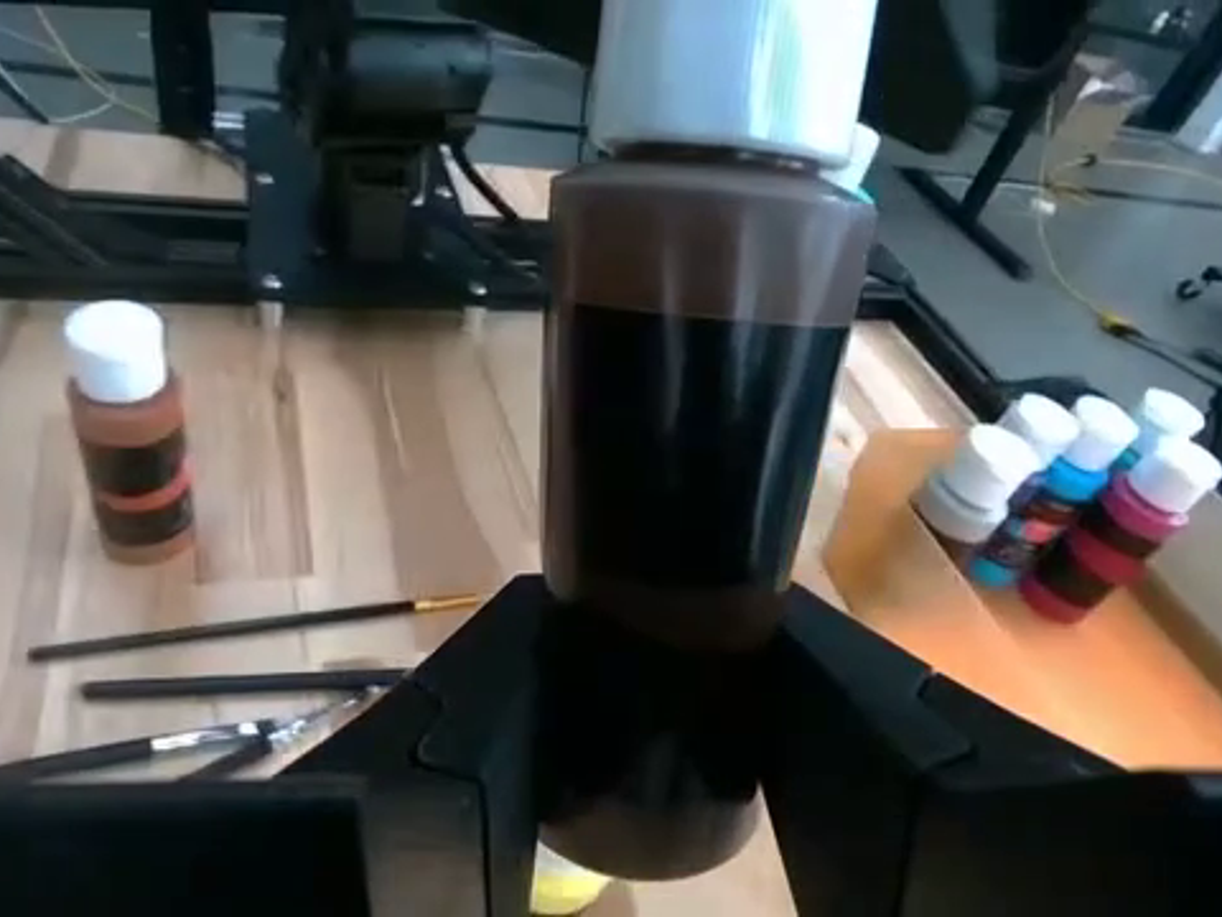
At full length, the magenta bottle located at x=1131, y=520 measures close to 10.2 cm.
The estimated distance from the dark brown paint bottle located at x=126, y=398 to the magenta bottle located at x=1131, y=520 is 40.2 cm.
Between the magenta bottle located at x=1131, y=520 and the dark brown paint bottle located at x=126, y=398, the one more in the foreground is the dark brown paint bottle.
